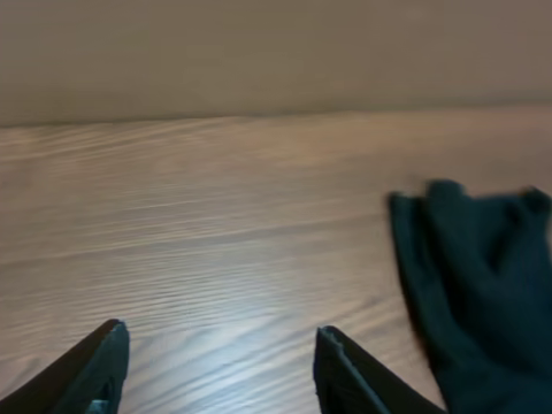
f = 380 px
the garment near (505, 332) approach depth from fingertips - 20.6 centimeters.
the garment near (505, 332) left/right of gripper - Right.
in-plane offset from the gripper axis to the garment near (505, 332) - Right: 28.0 centimeters / down: 20.2 centimeters.
